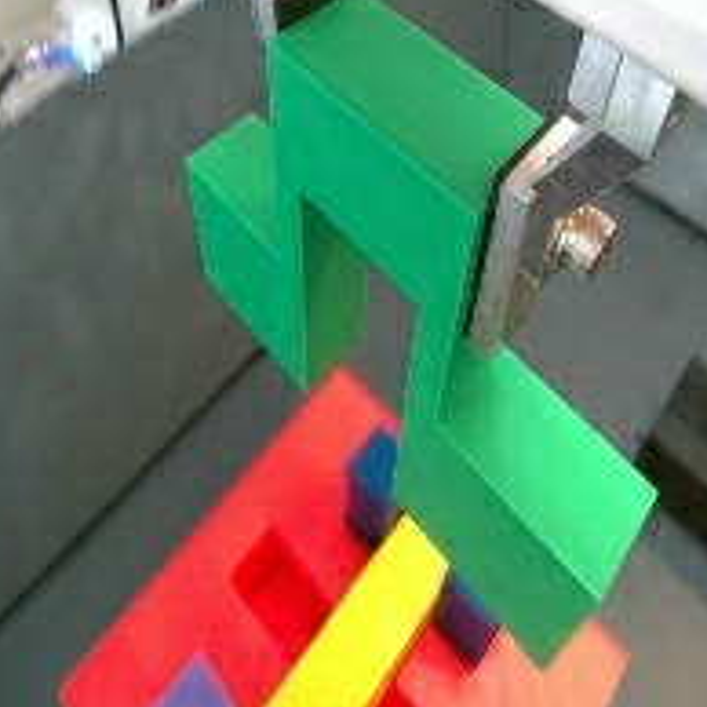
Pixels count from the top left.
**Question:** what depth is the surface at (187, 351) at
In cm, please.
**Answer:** 45.4 cm.

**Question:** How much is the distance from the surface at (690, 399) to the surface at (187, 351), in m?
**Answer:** 0.397 m.

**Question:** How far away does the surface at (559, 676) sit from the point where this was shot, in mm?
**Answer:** 322 mm.

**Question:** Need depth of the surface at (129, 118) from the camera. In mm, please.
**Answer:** 423 mm.

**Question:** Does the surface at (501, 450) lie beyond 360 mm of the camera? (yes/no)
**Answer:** No.

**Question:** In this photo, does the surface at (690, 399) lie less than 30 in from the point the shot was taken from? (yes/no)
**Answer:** Yes.

